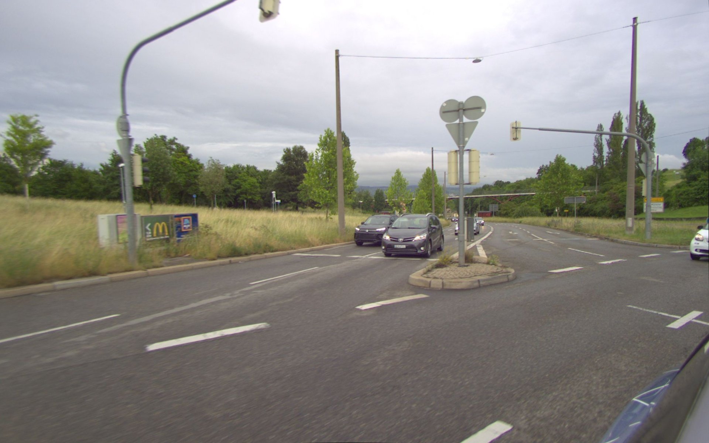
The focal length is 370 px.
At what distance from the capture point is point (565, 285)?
304 inches

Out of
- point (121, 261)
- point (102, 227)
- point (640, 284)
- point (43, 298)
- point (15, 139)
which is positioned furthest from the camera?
point (15, 139)

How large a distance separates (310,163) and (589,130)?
746 inches

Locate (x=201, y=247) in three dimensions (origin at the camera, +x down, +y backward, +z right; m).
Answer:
(0.97, -12.27, -4.95)

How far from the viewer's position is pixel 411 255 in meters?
13.7

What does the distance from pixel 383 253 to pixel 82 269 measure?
32.3 ft

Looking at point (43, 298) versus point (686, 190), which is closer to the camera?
point (43, 298)

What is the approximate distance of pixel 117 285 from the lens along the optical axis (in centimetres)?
817

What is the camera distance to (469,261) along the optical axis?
10102 mm

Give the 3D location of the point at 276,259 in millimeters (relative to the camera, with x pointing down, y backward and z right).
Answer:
(1410, -12675, -2533)

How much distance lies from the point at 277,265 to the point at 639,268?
403 inches

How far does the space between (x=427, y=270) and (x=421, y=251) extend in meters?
4.27

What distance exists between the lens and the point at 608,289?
7.36 meters

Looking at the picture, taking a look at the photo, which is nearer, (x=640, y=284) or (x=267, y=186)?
(x=640, y=284)

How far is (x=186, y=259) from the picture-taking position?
11.1 metres

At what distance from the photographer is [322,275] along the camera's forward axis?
9.37 metres

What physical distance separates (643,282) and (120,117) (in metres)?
13.5

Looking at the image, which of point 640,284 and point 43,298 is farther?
point 640,284

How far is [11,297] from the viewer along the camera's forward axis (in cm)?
691

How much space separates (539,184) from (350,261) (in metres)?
57.7

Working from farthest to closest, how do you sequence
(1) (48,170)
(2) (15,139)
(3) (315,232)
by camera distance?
(1) (48,170)
(2) (15,139)
(3) (315,232)

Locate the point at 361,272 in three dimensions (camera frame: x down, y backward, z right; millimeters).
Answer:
(1406, -9698, 303)

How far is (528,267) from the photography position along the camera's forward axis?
10146mm
